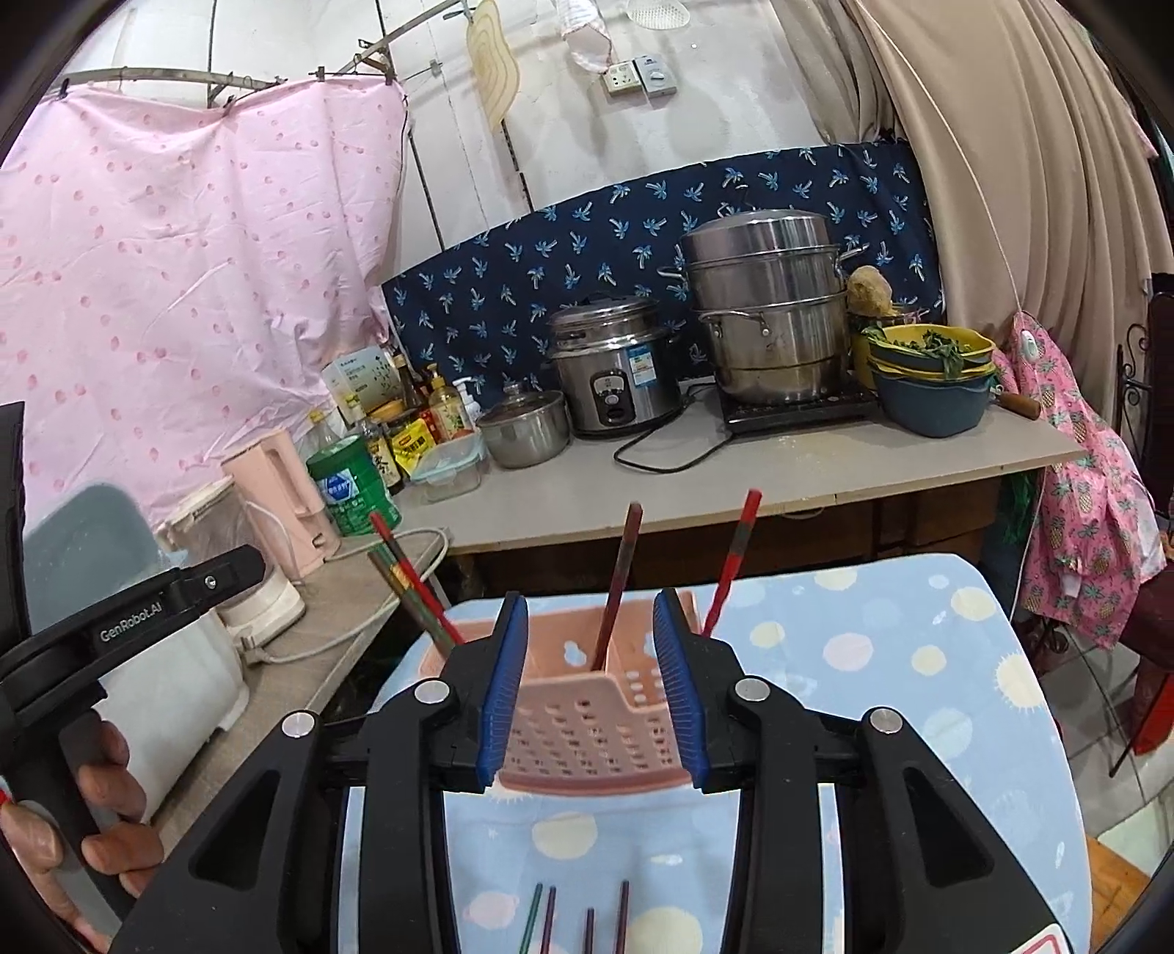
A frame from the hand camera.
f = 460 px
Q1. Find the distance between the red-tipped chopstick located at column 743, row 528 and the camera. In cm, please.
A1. Looks like 25.9 centimetres.

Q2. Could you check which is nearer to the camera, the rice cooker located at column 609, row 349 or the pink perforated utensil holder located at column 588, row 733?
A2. The pink perforated utensil holder is closer.

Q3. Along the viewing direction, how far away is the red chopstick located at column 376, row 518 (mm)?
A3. It's 298 millimetres away.

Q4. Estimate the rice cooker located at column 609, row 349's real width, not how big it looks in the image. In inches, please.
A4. 8.4 inches

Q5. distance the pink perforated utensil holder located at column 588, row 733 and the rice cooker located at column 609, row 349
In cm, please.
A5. My estimate is 68.7 centimetres.

